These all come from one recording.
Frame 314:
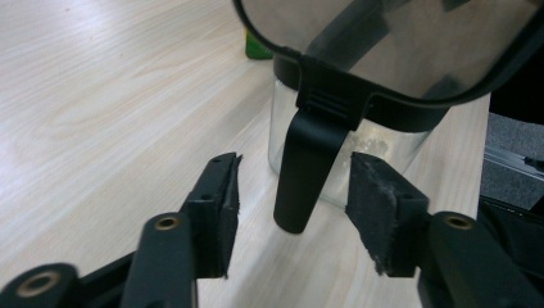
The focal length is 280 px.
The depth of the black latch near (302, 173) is 10 cm.
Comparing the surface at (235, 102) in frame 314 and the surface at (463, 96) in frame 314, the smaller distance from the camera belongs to the surface at (463, 96) in frame 314.
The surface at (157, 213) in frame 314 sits 15 cm from the camera.
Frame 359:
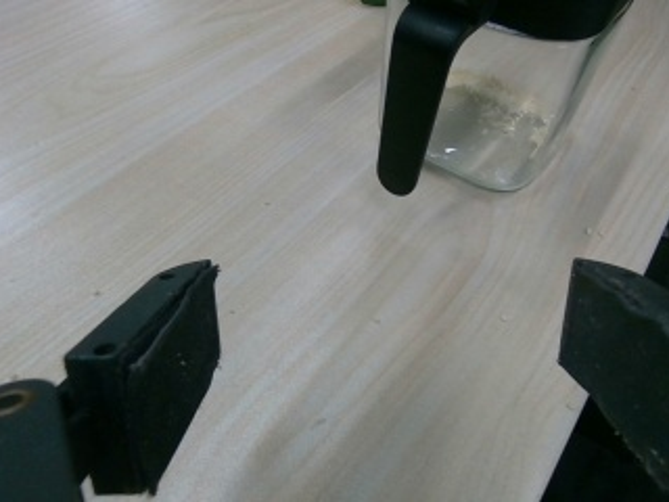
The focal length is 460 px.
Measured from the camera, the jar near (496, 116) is 21 cm away.
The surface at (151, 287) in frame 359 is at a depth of 9 cm.
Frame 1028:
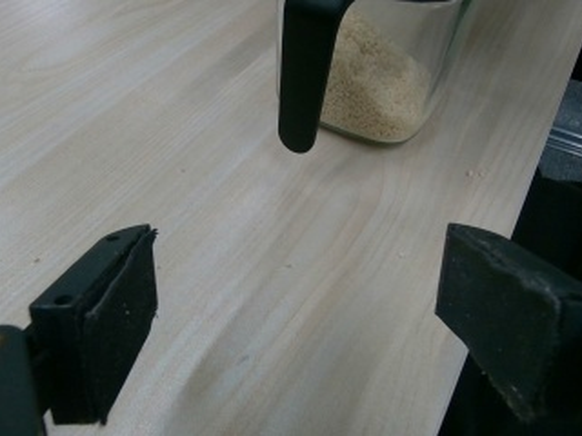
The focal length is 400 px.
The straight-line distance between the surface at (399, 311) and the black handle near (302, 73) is 9 cm.
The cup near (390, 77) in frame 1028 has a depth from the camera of 16 cm.
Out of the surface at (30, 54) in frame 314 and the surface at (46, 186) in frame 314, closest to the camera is the surface at (46, 186) in frame 314.
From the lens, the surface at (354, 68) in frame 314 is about 8 cm away.
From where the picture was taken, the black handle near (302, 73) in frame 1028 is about 13 cm away.
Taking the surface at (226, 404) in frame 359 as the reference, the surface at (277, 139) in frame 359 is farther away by 7 cm.
